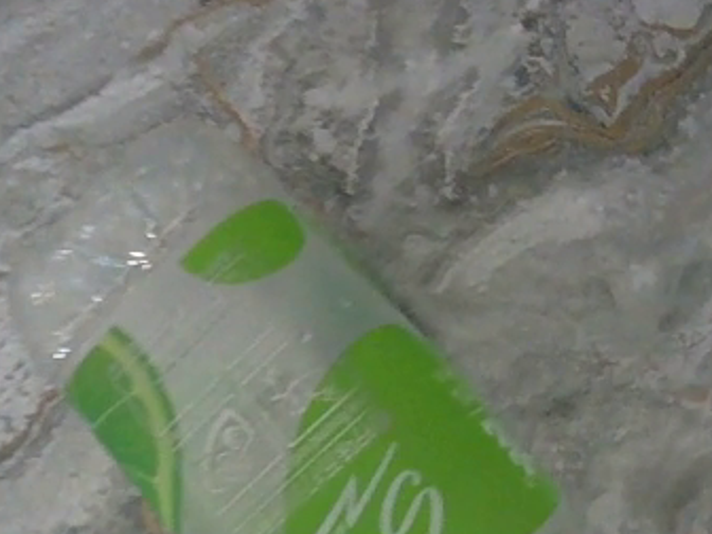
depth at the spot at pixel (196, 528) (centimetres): 13.4
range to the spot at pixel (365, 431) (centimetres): 12.8
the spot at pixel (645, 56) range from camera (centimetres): 18.7
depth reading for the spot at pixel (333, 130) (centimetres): 20.0
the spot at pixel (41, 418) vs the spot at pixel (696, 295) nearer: spot at pixel (696, 295)
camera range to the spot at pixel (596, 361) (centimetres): 17.9
